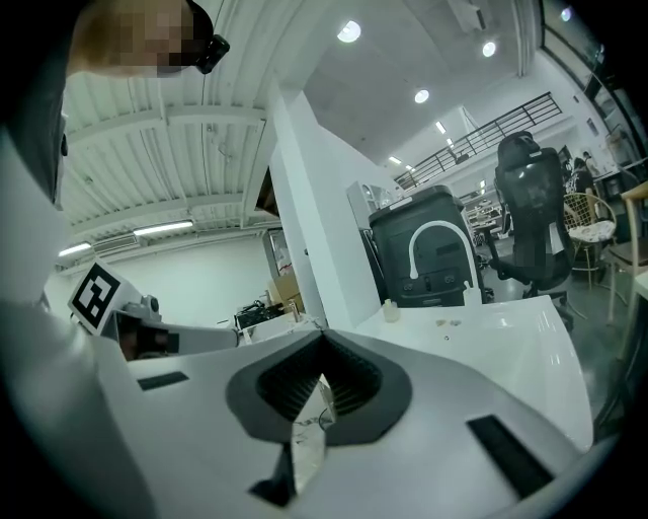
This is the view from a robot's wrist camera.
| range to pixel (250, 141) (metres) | 1.6 |
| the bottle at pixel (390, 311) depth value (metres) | 0.6 |
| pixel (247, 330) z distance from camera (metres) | 1.0 |
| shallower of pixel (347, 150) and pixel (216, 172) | pixel (216, 172) |
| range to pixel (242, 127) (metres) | 1.4 |
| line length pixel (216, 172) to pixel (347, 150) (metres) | 2.4 |
